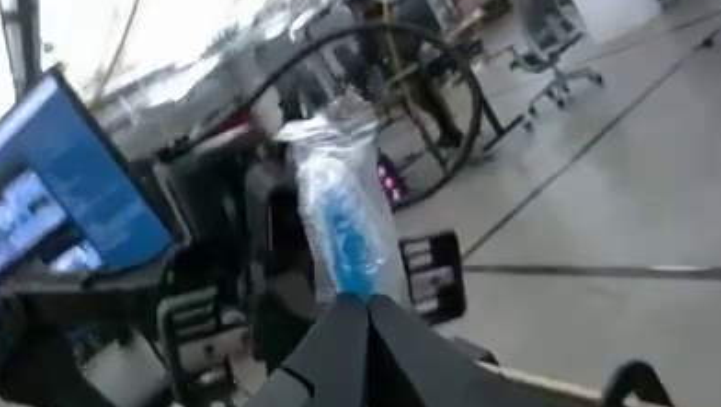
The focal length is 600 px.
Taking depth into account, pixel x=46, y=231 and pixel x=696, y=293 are 210 centimetres apart.
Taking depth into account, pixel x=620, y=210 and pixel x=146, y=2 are 340 centimetres apart.
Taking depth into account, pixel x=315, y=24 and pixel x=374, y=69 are 69 centimetres apart.
